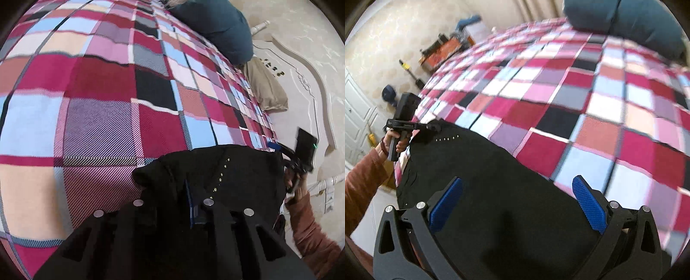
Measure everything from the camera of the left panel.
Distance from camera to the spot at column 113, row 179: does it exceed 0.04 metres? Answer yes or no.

yes

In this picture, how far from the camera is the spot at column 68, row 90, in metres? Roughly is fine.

0.09

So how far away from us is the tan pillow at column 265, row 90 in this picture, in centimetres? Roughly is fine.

61

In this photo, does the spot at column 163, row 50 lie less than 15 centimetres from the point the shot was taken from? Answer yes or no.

no

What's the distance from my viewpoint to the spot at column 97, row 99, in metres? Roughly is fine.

0.10

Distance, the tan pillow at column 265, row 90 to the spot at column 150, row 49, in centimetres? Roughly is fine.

76

